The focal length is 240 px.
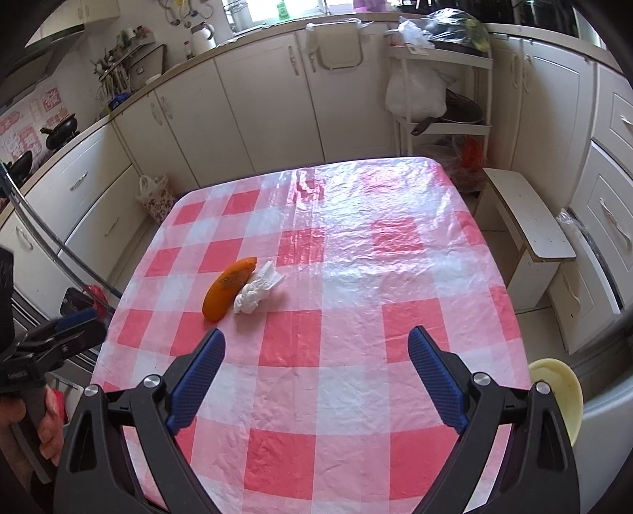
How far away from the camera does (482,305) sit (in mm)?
186

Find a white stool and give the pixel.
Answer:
(528, 233)

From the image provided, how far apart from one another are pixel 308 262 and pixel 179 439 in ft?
0.759

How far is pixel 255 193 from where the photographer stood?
384 millimetres

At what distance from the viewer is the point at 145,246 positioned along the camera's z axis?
1.156 m

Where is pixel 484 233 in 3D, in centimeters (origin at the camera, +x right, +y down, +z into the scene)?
(63.6, -12.0, 75.6)

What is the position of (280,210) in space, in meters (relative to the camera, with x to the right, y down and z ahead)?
(-0.051, -0.077, 0.338)

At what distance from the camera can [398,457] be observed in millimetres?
127

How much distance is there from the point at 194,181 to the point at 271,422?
1390 millimetres

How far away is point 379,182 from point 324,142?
831mm

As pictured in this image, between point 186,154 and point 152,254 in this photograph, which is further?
point 186,154

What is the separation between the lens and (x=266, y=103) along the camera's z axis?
88.8cm

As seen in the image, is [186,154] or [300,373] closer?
[300,373]

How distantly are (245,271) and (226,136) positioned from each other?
1059 millimetres

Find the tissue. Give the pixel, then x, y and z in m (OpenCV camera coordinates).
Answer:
(258, 292), at (-0.056, 0.027, 0.230)

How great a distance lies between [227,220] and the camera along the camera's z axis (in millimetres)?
350

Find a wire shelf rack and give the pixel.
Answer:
(455, 129)

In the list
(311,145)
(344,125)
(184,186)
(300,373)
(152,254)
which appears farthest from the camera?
(184,186)

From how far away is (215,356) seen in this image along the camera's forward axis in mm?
98

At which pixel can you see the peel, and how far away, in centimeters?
[229, 287], 24.4 centimeters

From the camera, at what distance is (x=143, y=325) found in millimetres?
251

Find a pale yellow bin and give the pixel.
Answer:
(559, 399)
